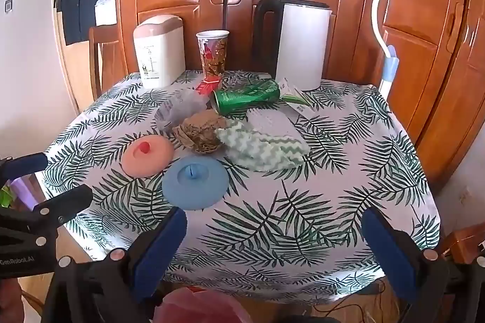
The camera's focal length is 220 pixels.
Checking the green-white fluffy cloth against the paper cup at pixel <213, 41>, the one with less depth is the green-white fluffy cloth.
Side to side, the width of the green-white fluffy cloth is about 6 centimetres.
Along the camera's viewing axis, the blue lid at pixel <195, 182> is 28 centimetres out.
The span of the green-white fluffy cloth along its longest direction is 13 centimetres.
